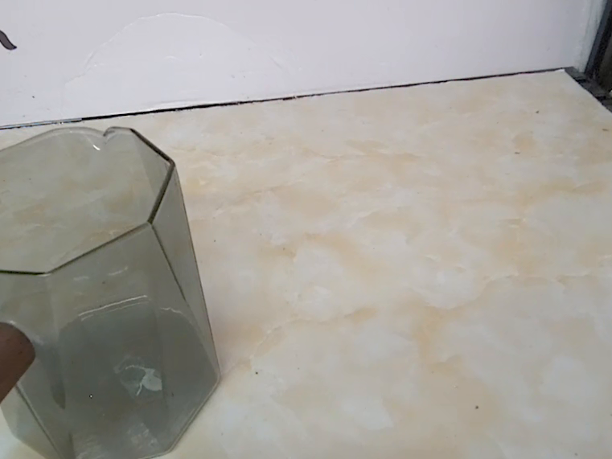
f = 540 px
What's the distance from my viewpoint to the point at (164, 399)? The depth is 7.7 inches.
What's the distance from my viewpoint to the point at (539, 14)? The depth is 18.8 inches.
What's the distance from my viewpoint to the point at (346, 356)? The depth is 9.5 inches.
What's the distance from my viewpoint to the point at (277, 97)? The depth is 18.7 inches.
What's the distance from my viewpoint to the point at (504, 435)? The depth is 8.4 inches.
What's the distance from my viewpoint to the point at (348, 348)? The depth is 9.6 inches.
